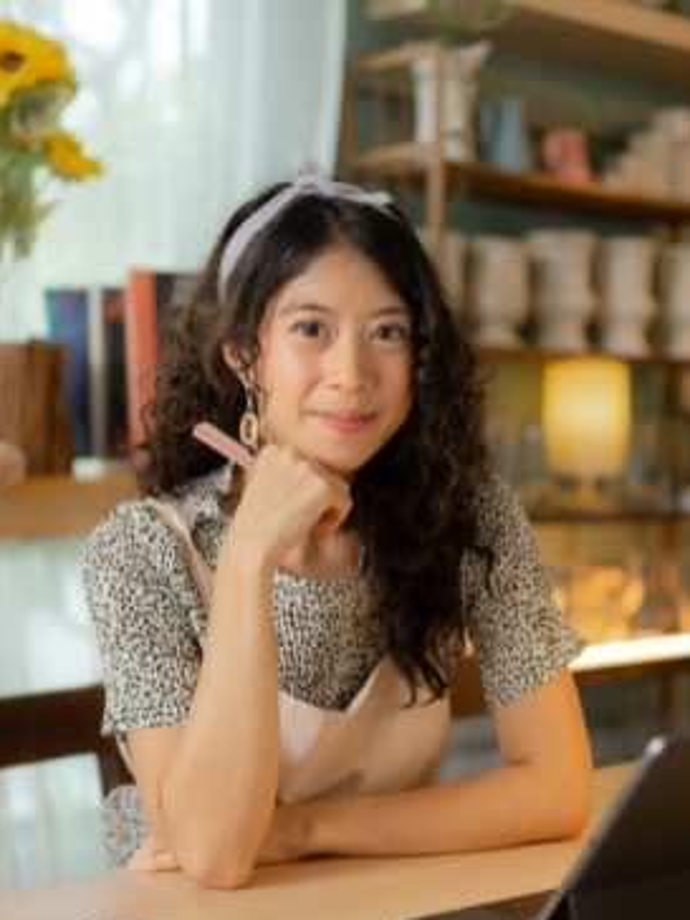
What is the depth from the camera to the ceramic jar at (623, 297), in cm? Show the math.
Edges: (626, 236), (626, 357)
True size across the view: about 27.9 cm
Size in pixels = 357 - 236 = 121 px
Focal length: about 1400 px
Depth = focal length * true size / size in pixels = 1400 * 27.9 / 121 = 322.8 cm
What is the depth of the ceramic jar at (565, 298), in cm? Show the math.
Edges: (560, 229), (560, 352)
True size across the view: about 27.6 cm
Size in pixels = 352 - 229 = 123 px
Depth = focal length * true size / size in pixels = 1400 * 27.6 / 123 = 314.1 cm
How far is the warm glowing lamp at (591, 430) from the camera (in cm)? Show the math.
Edges: (587, 355), (587, 507)
True size across the view: about 34.8 cm
Size in pixels = 507 - 355 = 152 px
Depth = focal length * true size / size in pixels = 1400 * 34.8 / 152 = 320.5 cm
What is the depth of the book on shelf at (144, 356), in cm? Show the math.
Edges: (181, 272), (130, 445)
True size across the view: about 29.0 cm
Size in pixels = sqrt((181 - 130)^2 + (445 - 272)^2) = 180 px
Depth = focal length * true size / size in pixels = 1400 * 29.0 / 180 = 225.6 cm
